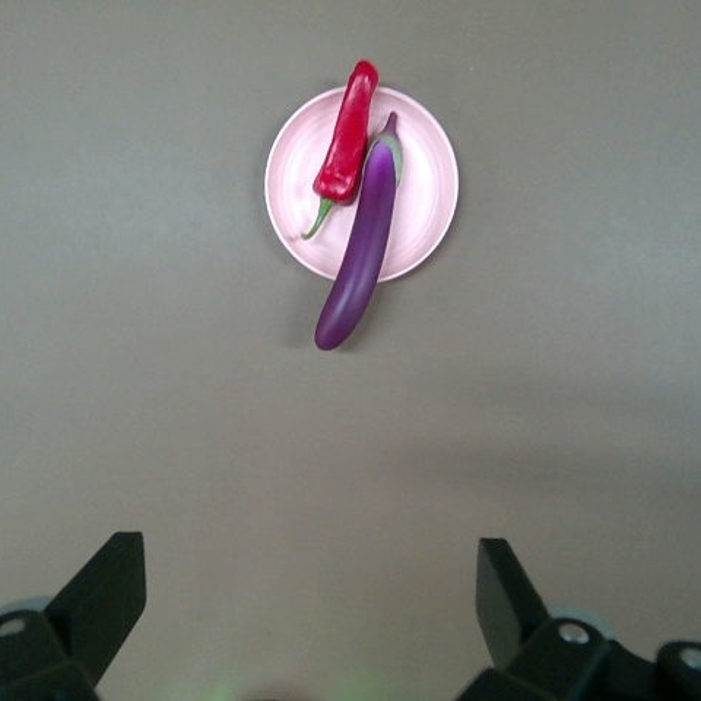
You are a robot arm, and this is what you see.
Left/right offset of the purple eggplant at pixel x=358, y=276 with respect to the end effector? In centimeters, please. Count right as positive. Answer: 2
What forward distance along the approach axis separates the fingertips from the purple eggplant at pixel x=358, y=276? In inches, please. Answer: 16
